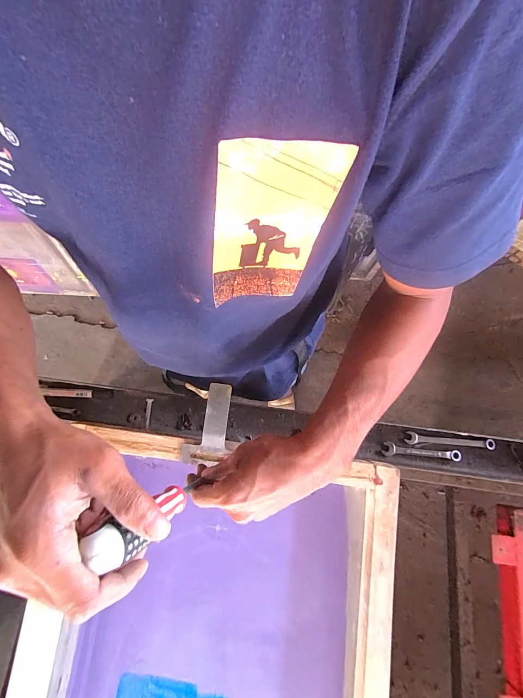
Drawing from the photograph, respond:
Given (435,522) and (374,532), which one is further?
(435,522)

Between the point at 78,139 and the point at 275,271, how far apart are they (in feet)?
0.51

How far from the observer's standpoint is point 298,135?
167 millimetres

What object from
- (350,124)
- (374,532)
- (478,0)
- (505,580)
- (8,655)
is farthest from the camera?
(505,580)

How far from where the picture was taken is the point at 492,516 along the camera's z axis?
118.2 centimetres

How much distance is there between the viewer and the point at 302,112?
0.520ft

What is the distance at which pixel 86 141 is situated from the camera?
171mm

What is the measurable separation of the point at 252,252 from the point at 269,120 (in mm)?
95

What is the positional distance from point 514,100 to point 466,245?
0.316ft

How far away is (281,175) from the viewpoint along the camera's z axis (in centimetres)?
18.5

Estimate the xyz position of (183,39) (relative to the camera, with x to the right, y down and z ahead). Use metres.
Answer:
(-0.033, -0.131, 0.131)

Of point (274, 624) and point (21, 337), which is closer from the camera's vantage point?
point (21, 337)

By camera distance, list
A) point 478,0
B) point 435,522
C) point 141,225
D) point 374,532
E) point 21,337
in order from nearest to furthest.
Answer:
point 478,0, point 141,225, point 21,337, point 374,532, point 435,522

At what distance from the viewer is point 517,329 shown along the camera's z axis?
1.44 meters

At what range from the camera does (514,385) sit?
4.510ft

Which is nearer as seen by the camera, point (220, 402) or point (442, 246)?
point (442, 246)

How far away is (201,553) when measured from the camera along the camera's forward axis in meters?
0.43

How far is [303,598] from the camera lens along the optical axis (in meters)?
0.42

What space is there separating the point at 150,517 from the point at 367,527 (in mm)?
331

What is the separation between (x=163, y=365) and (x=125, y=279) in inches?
6.68

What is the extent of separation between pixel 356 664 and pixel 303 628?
0.07m

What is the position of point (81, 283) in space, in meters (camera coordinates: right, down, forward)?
(-0.795, -0.286, 1.366)

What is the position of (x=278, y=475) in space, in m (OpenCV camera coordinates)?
(0.015, 0.114, 0.280)
